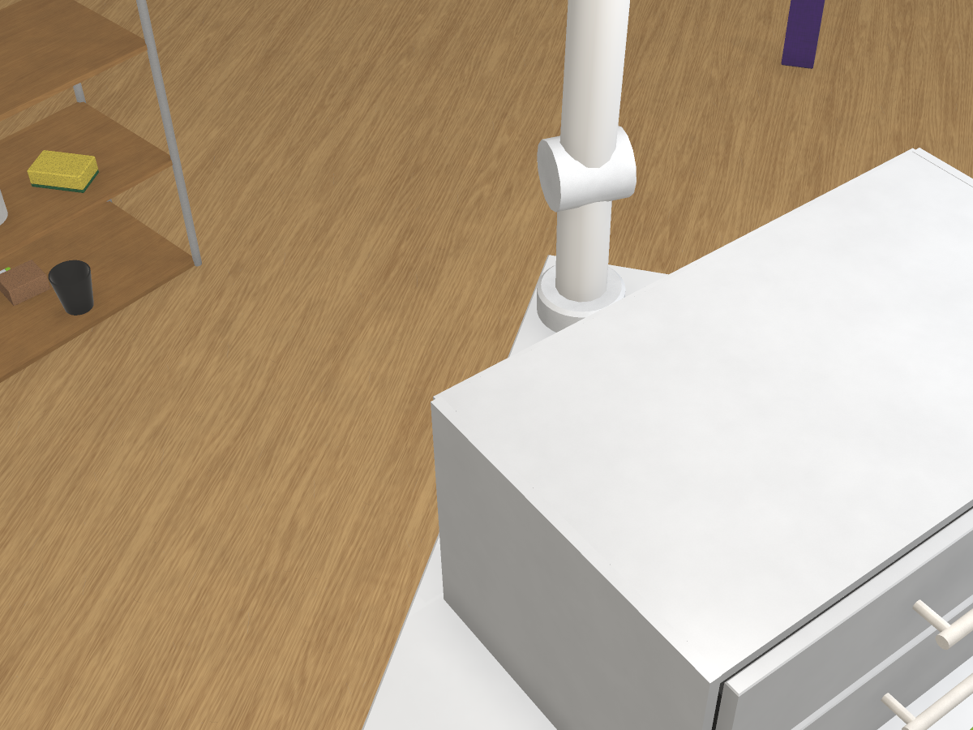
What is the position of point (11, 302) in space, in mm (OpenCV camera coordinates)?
(-901, -119, 2538)

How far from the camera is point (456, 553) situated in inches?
40.70

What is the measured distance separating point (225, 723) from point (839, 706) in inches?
46.85

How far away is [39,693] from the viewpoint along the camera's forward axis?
193.6 centimetres

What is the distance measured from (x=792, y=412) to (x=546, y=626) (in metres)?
0.23

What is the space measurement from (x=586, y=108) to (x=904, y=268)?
30.4 cm

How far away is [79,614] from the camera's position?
203.6 centimetres

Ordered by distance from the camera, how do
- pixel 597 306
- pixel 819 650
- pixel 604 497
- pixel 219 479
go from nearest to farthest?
pixel 819 650
pixel 604 497
pixel 597 306
pixel 219 479

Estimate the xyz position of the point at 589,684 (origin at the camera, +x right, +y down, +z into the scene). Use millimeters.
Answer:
(71, 221, 927)

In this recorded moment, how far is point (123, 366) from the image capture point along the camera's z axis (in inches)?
95.71

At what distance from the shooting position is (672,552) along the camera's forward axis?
845mm

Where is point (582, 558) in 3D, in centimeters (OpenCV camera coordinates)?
(6.1, 12.3, 84.7)

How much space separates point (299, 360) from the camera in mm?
2434

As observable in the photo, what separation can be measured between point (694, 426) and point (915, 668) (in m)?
0.25

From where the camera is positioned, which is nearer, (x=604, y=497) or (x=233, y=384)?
(x=604, y=497)

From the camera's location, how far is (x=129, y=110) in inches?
119.75

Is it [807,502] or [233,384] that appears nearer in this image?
[807,502]

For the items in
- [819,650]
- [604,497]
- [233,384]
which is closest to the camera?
[819,650]

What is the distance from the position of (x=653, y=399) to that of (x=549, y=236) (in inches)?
69.34

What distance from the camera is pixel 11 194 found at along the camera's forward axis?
239.5 centimetres

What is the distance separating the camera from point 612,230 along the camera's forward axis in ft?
8.83

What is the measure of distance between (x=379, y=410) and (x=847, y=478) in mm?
1511
